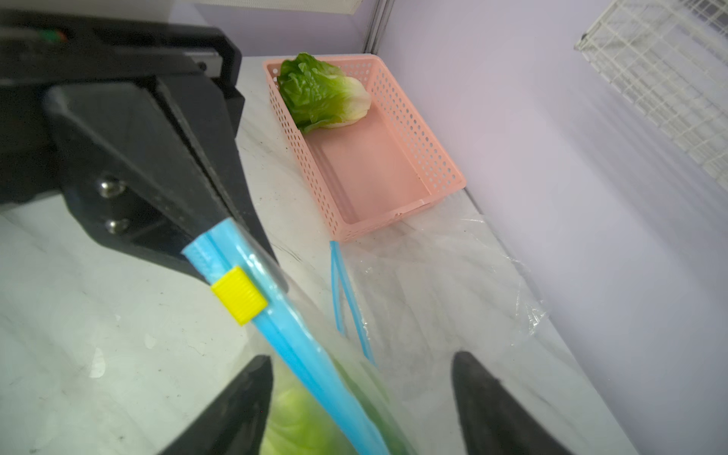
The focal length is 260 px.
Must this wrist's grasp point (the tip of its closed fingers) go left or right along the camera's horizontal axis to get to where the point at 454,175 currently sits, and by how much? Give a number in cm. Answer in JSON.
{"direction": "right", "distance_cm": 17.5}

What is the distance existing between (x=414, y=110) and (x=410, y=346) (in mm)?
407

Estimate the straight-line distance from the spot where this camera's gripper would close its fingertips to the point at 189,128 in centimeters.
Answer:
10.0

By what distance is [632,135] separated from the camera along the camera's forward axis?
345 mm

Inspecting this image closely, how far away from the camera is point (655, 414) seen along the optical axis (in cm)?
40.5

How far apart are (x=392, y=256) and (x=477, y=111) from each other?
0.336 meters

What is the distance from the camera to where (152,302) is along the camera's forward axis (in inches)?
12.50

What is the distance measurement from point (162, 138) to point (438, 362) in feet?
1.356

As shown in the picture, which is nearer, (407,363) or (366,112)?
(407,363)

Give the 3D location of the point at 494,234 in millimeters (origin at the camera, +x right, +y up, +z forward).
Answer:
(282, -24, 532)

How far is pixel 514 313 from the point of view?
45.7cm

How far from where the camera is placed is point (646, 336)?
388mm

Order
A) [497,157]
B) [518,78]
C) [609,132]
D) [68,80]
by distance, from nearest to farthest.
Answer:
[68,80]
[609,132]
[518,78]
[497,157]

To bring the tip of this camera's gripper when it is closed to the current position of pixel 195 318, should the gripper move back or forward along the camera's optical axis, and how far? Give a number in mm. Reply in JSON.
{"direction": "forward", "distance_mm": 227}

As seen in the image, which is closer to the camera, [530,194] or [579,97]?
[579,97]

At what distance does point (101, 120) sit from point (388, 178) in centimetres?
46.8

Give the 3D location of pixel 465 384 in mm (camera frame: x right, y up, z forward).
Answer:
(36, -51, 86)

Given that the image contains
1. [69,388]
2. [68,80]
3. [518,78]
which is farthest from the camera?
[518,78]

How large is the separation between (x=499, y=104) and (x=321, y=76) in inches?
13.22

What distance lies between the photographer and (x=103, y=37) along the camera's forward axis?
82 mm

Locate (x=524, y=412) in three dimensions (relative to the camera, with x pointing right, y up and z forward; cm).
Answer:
(4.3, -4.6, 6.6)

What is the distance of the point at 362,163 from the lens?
0.519m

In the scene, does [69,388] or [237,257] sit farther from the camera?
[69,388]

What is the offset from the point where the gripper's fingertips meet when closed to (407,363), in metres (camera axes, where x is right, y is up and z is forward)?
(0.069, -0.140, 0.273)

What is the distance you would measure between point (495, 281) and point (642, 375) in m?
0.244

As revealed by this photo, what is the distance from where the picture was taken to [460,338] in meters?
0.408

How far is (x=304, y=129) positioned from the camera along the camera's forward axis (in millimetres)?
467
